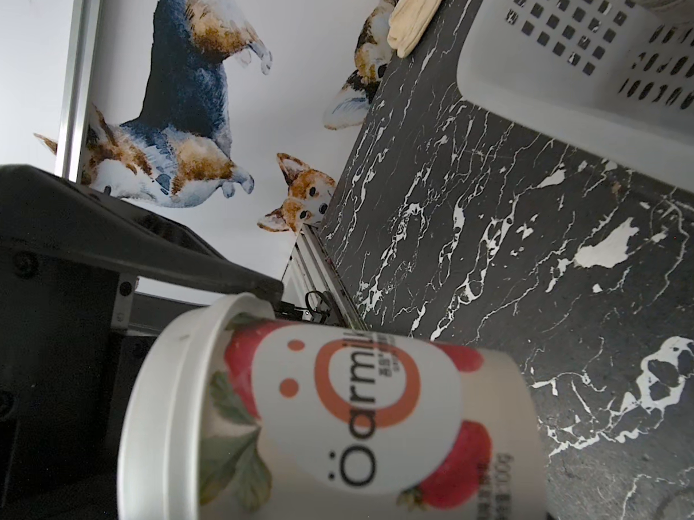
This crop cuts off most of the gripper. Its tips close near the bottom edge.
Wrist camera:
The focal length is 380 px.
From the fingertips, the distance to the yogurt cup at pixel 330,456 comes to 4.0 centimetres.
